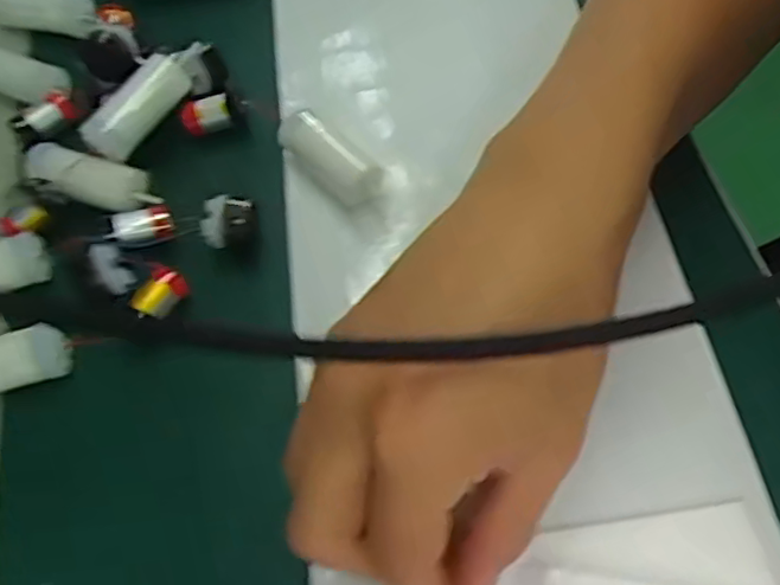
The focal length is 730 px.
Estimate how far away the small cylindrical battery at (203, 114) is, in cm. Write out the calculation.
Edges: (181, 122), (231, 109)
Physical size ~ 2.4 cm
Size in the image = sqrt((231 - 181)**2 + (122 - 109)**2) = 52 px
Depth = focal length * physical size / size in the image = 730 * 2.4 / 52 = 33.7 cm
